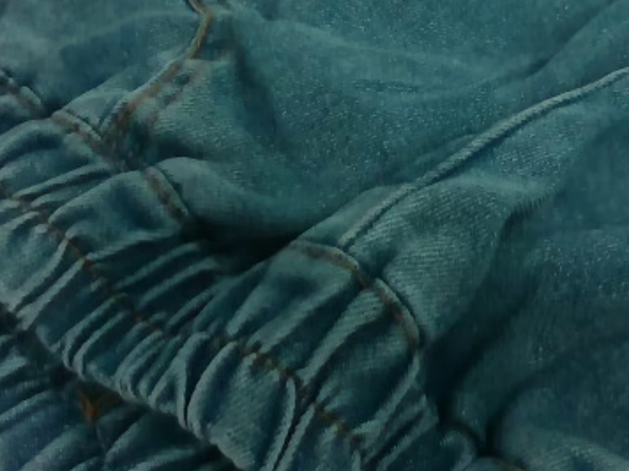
real distance the puckered waist @ (181, 408) to point (39, 378): 1.2 inches
viewer distance to the puckered waist @ (181, 408): 7.9 inches
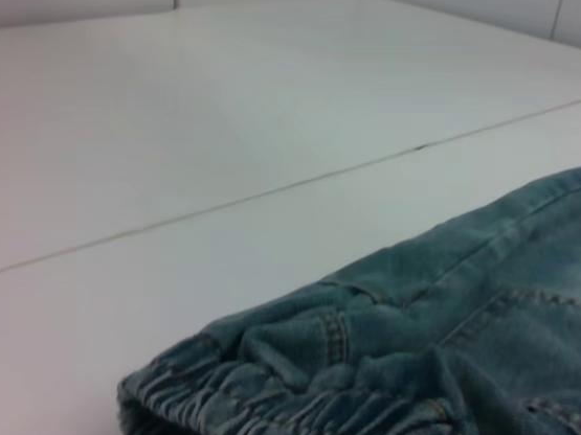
real distance point (168, 33) to point (551, 289): 26.4 inches
viewer distance to point (551, 289): 15.3 inches
